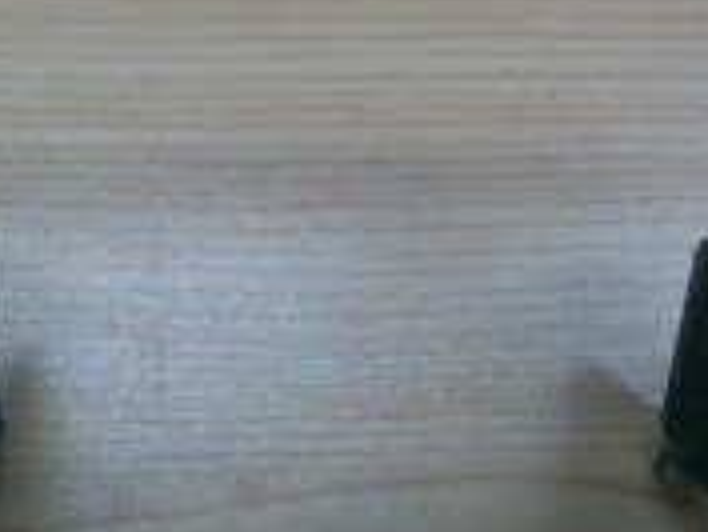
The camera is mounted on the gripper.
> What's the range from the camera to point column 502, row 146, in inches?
Its depth is about 5.0 in.
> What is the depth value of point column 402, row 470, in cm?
That's 10.8 cm.
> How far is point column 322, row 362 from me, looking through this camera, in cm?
11.3 cm from the camera.
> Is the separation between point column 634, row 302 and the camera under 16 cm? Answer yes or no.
yes
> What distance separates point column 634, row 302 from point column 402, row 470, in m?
Around 0.038 m.
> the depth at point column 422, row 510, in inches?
About 4.2 in from the camera.
